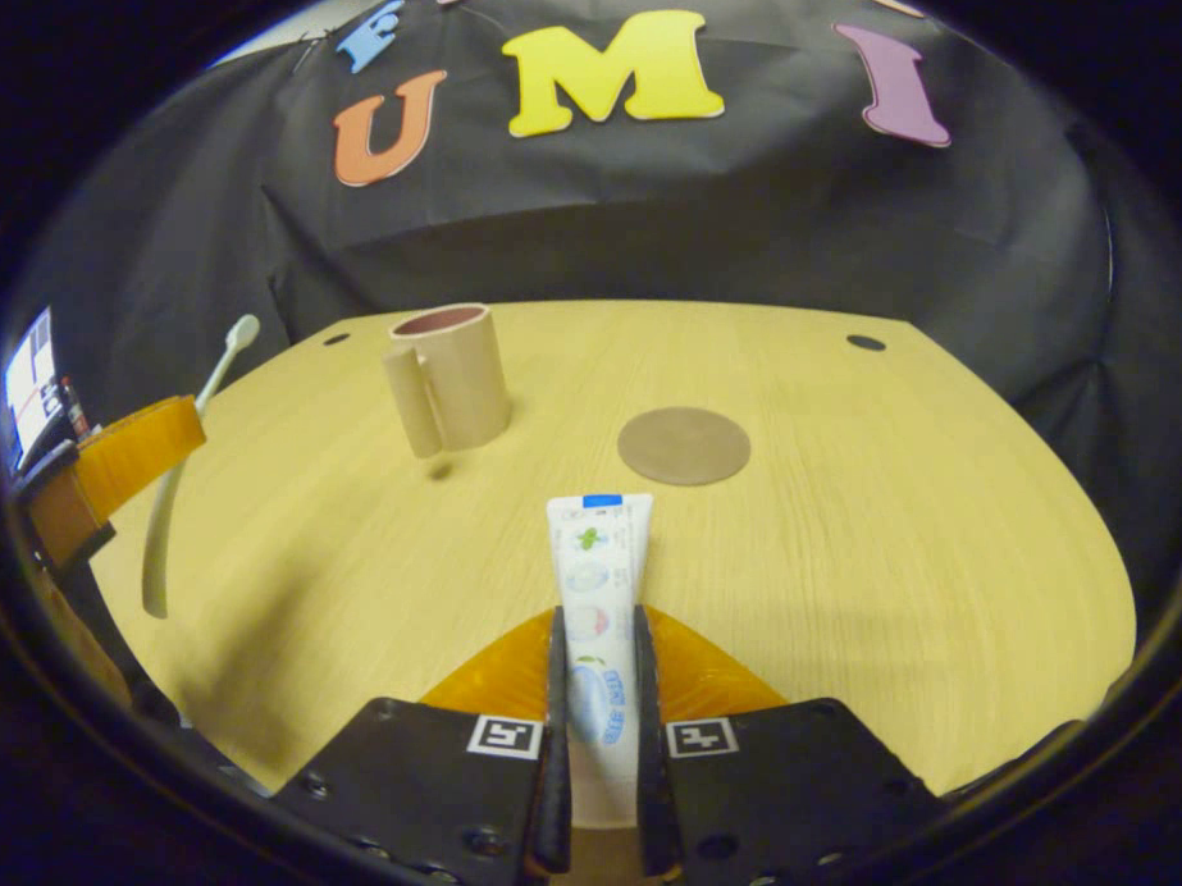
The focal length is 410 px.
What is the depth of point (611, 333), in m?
0.49
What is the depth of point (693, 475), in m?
0.25
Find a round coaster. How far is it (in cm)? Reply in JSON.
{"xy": [683, 444], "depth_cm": 28.3}
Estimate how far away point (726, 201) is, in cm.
48.7
